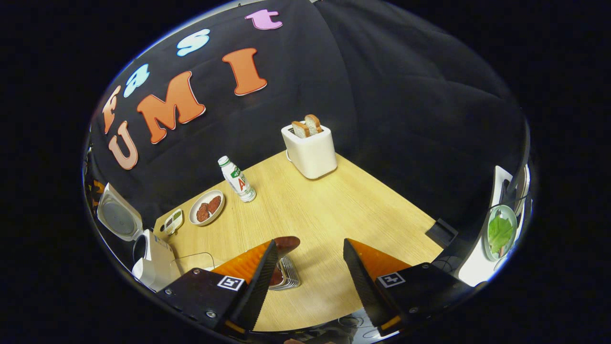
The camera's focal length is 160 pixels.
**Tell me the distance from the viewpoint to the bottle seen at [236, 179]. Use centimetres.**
47.0 centimeters

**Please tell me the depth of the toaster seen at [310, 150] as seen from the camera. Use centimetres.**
44.8 centimeters

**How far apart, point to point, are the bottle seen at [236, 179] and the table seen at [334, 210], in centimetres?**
32.9 centimeters

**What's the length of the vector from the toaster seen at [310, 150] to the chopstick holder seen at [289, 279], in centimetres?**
37.7 centimeters

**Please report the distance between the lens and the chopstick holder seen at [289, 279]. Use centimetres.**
20.7 centimeters

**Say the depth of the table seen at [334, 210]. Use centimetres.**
39.8 centimeters

